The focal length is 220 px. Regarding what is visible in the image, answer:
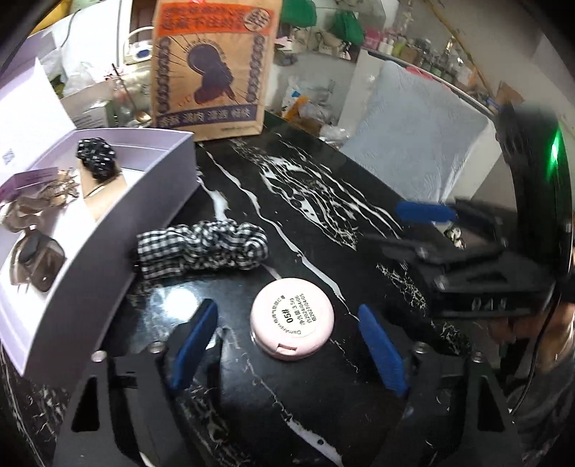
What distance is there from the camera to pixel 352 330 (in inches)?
5.60

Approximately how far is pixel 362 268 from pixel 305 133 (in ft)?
0.84

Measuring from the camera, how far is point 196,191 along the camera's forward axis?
0.20 metres

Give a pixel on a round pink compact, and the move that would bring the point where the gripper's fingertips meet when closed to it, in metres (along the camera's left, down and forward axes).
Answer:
[292, 317], offset (-0.003, 0.007, -0.012)

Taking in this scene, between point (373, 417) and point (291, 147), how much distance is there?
1.033ft

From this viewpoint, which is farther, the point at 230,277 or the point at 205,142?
the point at 205,142

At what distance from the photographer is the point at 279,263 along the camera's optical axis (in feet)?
0.55

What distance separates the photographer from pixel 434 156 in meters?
0.58

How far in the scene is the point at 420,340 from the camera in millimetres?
142

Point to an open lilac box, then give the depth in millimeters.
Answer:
(108, 234), 102 millimeters

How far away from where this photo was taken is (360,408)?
0.350 ft

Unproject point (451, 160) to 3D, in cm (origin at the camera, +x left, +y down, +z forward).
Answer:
(-55.3, -27.7, 54.9)

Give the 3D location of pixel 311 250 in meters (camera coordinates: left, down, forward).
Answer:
(-0.020, 0.006, 0.180)

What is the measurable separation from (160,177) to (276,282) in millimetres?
115

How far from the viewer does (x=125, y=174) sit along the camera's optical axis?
0.20 metres

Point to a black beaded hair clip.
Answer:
[96,158]

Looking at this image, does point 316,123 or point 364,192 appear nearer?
point 364,192

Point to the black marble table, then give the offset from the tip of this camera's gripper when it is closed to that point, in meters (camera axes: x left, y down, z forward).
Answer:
(323, 201), offset (-0.039, -0.078, 0.093)

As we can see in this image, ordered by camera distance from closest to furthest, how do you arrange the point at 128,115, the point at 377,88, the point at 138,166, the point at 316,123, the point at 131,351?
the point at 131,351 → the point at 138,166 → the point at 128,115 → the point at 377,88 → the point at 316,123

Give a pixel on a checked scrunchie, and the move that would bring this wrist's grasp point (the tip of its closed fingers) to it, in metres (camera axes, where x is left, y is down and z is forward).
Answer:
[203, 248], offset (0.053, -0.031, 0.005)

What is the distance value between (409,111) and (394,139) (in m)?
0.13

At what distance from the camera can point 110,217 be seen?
0.10m
